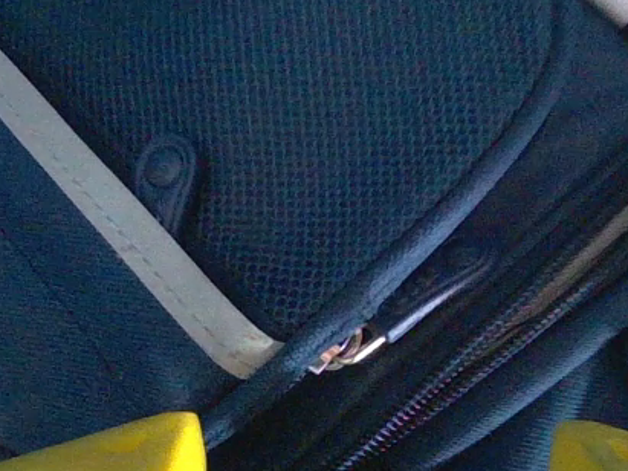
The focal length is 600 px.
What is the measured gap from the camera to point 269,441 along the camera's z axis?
0.121 m

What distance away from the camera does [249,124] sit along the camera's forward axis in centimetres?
11.6

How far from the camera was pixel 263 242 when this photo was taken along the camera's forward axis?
0.112 m

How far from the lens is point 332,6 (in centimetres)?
11.5

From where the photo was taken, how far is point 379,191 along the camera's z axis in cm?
10.7

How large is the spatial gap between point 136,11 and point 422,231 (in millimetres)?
76

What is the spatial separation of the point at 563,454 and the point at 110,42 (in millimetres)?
115

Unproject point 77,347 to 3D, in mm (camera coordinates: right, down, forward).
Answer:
(-46, 22, 121)

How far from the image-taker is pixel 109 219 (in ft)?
0.390

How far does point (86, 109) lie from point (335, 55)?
53 millimetres

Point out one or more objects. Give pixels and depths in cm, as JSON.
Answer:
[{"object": "metal slider", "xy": [346, 349], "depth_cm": 11.1}]

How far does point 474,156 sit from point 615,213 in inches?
1.32

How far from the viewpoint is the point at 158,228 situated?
11.6 centimetres

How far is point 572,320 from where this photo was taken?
0.375 ft

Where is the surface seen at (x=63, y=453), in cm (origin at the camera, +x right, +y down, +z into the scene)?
(-3.2, 2.8, 8.0)
